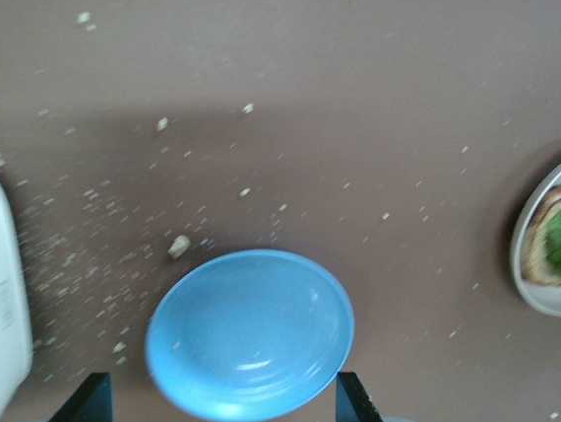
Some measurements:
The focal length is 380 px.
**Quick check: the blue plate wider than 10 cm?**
yes

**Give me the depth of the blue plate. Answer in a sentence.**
The camera sees the blue plate at a depth of 38.4 cm.

